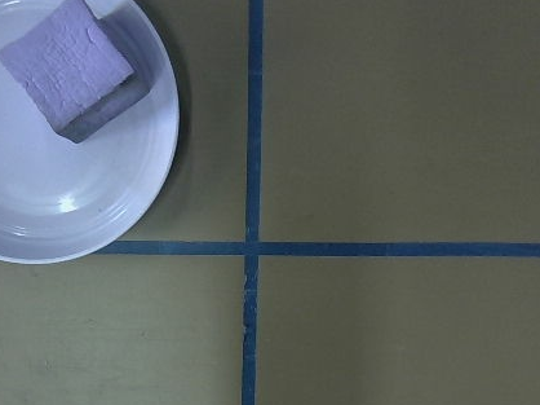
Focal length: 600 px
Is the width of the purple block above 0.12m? No.
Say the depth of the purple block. 0.350m.
